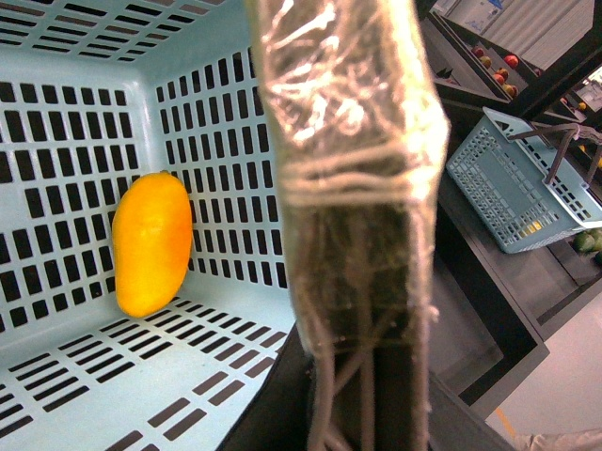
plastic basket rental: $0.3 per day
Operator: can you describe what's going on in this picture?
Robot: a pale blue plastic basket with a single orange-yellow fruit in it fills the left side, and a blurry tan and black object cuts down the middle of the view. behind it there's a dark shelf or counter with another light blue basket on it. some small round red and yellow things sit further back near the top right.
Operator: Please give distance of the mango at pixel (x=150, y=242) from point (x=482, y=161). A rough figure will do. Spell it out.
Robot: One thousand one hundred seventy millimetres
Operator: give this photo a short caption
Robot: yellow-orange fruit in a pale blue basket
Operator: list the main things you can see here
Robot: light blue baskets, an orange-yellow fruit, a dark shelf, a blurry tan and black object
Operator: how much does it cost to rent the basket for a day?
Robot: it costs $0.3 per day.
Operator: Along the optical axis, what's the offset from point (x=154, y=170) to point (x=482, y=161)? A rough figure will do. Spell it out.
Robot: Eight hundred eighty-one millimetres
